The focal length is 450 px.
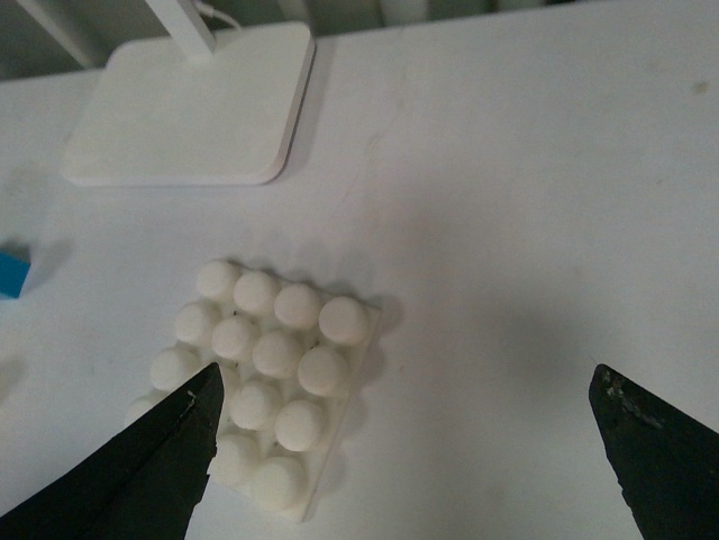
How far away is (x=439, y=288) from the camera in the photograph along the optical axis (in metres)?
0.283

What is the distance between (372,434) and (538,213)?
0.172 metres

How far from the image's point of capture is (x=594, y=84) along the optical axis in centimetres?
31.3

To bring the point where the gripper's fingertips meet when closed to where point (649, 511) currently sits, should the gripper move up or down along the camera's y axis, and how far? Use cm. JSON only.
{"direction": "down", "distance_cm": 2.1}

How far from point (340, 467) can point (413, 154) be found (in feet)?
0.718

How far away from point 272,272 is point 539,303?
0.180 metres

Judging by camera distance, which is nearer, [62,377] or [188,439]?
[188,439]

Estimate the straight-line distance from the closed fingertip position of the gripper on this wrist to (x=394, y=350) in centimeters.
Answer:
17.7

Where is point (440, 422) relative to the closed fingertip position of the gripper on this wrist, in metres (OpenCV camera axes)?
(0.038, 0.060, 0.152)

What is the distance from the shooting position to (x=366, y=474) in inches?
9.91

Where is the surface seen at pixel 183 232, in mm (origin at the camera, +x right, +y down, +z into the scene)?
(-143, -35, 362)

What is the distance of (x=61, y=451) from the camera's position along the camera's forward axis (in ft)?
1.029

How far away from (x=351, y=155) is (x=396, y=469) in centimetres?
22.5

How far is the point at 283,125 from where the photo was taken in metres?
0.353

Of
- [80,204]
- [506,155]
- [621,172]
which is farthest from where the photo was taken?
[80,204]

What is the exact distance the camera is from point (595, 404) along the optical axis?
9.8 centimetres

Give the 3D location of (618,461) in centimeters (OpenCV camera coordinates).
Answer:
(5.2, 3.8, 9.0)

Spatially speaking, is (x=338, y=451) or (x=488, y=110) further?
(x=488, y=110)

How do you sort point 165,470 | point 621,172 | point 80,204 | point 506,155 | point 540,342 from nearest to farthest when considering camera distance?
1. point 165,470
2. point 540,342
3. point 621,172
4. point 506,155
5. point 80,204

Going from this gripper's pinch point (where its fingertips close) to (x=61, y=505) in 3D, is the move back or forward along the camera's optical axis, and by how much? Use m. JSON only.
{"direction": "back", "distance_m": 0.040}

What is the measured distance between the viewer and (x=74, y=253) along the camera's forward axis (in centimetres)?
38.8

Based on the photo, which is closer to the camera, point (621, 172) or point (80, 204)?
point (621, 172)

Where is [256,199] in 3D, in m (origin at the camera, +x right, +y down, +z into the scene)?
(-0.082, -0.060, 0.355)

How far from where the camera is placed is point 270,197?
13.85 inches

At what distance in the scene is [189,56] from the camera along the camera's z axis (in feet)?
1.358

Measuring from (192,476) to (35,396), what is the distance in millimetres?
337

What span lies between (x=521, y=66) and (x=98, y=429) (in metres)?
0.406
